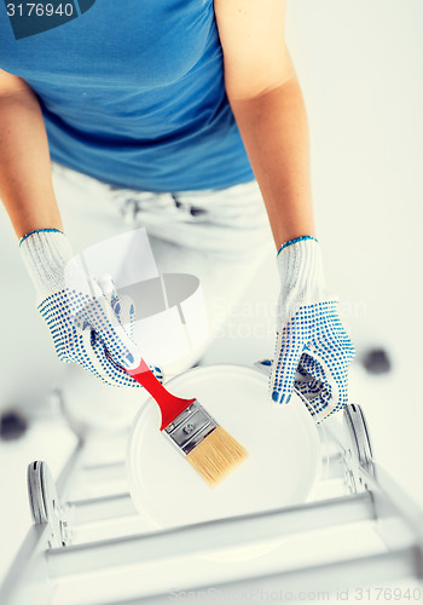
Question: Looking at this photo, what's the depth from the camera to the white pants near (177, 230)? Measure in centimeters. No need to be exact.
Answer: 118 centimeters.

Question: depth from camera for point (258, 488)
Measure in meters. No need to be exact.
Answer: 0.78 meters.

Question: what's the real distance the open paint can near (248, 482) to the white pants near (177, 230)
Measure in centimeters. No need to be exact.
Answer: 49 centimeters.

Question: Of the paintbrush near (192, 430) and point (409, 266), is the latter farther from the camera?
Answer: Yes.

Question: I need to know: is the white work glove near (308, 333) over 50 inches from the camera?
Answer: No.

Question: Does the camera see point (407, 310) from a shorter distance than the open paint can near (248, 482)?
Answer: No.

